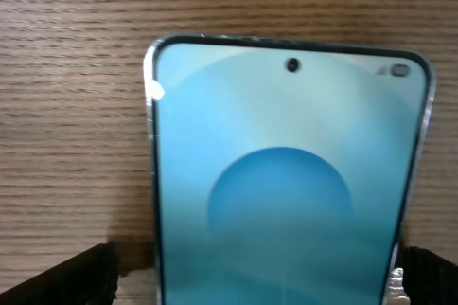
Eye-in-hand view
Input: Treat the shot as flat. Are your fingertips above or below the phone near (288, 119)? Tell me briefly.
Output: The fingertips appear below the phone near (288, 119) in the shot.
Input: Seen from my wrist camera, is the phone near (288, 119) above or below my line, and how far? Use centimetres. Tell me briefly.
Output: Offset is 4.6cm up.
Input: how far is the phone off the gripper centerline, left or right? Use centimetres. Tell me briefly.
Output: That's 0.6cm right.
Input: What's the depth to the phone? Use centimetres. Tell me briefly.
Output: 7.6cm or so.
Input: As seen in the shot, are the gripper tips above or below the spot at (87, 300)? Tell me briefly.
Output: The gripper tips appear above the spot at (87, 300) in the shot.
